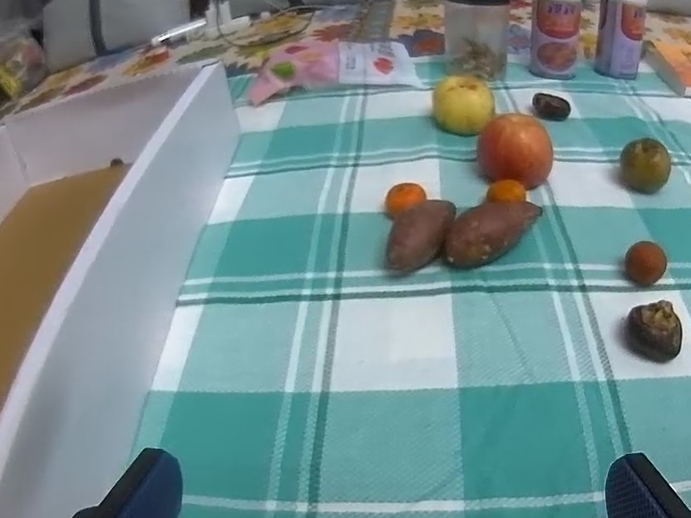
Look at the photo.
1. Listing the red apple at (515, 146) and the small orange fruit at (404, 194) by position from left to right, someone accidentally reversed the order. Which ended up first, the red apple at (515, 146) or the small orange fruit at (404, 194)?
The red apple
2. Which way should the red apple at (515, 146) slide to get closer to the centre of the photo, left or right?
Left
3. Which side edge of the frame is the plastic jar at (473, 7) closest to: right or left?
Right
